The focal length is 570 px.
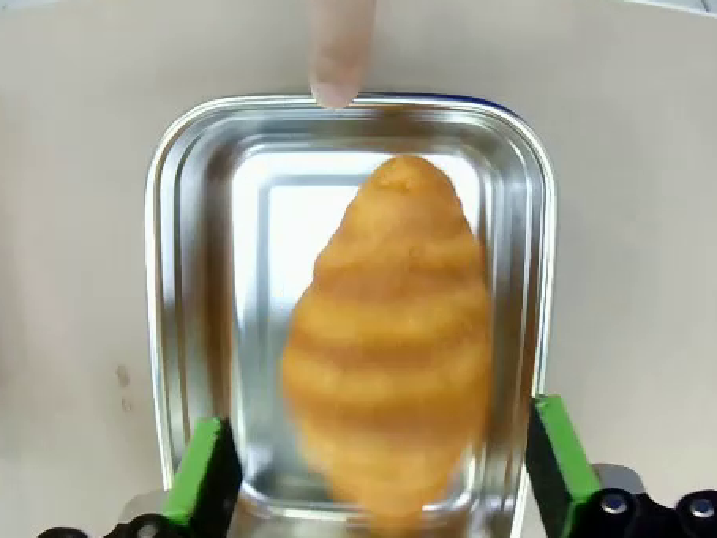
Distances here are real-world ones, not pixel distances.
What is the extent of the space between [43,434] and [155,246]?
5.98 inches

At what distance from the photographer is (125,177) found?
0.227 m

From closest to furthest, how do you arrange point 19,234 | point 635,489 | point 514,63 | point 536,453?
1. point 635,489
2. point 536,453
3. point 514,63
4. point 19,234

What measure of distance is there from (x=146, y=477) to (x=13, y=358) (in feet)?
0.290

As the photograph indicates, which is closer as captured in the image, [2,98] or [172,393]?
[172,393]

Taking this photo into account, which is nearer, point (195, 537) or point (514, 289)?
point (195, 537)

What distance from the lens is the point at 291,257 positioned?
0.226 metres

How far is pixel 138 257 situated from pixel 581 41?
0.675ft

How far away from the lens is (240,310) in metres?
0.230

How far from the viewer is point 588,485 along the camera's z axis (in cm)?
10.1

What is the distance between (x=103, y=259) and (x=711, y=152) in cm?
26.8

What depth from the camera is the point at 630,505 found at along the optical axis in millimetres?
92

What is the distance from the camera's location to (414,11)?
210mm

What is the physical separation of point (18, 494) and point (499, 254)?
0.277 meters

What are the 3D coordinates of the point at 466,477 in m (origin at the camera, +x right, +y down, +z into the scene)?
(0.047, 0.090, 0.234)

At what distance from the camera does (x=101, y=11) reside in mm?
216

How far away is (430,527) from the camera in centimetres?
23.2

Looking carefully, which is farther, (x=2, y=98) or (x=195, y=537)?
(x=2, y=98)

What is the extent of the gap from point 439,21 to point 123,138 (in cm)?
13.9

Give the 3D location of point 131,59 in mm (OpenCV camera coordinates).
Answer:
(-96, -89, 219)

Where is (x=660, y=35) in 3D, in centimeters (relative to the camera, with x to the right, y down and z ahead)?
(12.8, -9.7, 20.4)

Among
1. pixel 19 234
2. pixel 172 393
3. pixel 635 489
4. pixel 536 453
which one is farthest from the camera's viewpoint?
pixel 19 234

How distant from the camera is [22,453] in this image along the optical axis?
0.835ft
